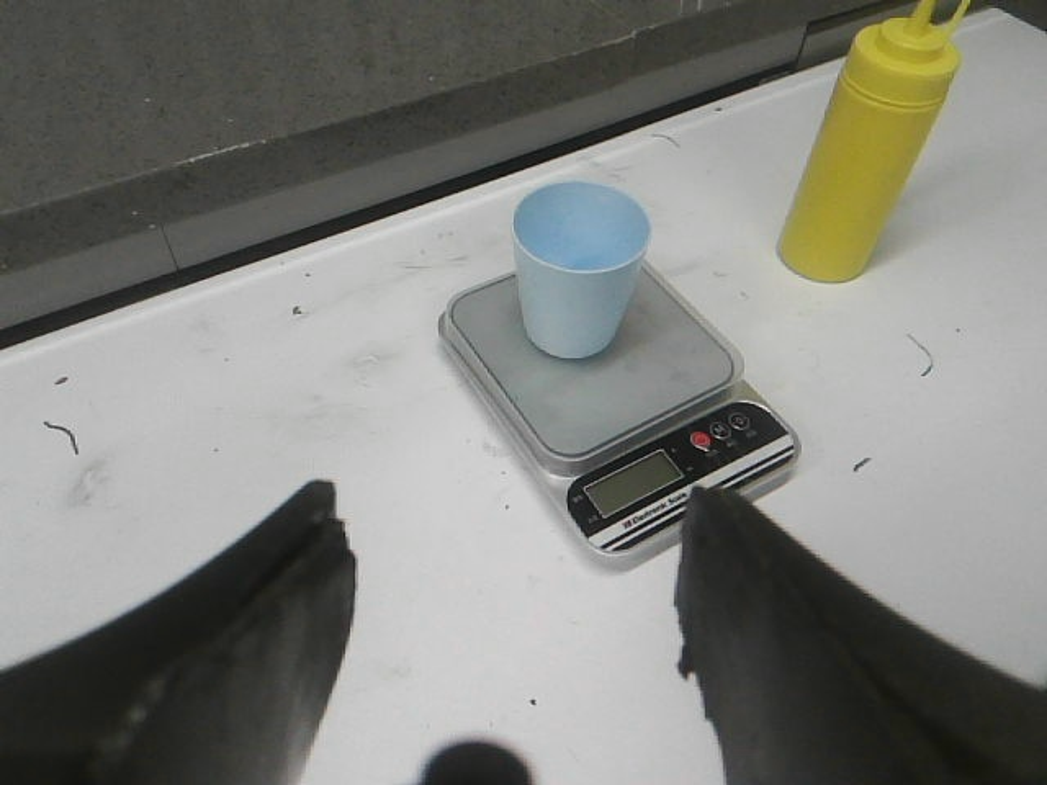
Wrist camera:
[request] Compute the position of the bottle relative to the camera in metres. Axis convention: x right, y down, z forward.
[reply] (0.215, -0.167, 0.460)
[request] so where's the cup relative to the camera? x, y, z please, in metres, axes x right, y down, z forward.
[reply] (0.032, -0.071, 0.461)
